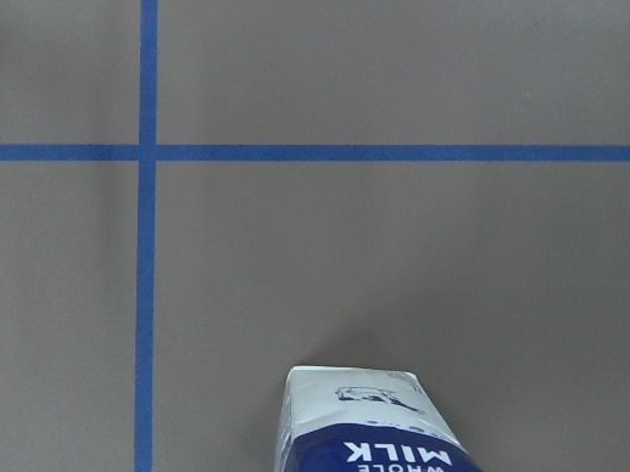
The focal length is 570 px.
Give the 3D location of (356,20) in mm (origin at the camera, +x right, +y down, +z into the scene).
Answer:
(26, -136, 355)

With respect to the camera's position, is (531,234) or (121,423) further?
(531,234)

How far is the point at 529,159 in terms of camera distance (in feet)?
1.182

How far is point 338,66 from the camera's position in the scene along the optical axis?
353mm

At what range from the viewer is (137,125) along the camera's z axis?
342 millimetres

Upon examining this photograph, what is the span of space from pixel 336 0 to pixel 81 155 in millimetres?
184

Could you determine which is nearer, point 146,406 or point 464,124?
point 146,406

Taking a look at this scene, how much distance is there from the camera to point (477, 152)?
35.8 centimetres

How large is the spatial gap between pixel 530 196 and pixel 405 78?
0.359ft

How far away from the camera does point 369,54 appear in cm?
35.5

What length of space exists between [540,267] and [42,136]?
1.036ft

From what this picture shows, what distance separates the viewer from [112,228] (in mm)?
339

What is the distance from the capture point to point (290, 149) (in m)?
0.349

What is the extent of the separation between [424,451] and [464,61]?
0.810 feet

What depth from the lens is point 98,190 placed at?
1.113ft

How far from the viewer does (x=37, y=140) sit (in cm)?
33.8

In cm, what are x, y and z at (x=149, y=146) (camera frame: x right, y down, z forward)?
(-10.0, -5.4, 34.2)

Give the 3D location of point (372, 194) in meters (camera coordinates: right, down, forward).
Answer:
(0.036, -0.026, 0.352)

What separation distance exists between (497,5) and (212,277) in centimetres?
25.0

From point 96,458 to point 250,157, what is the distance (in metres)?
0.200
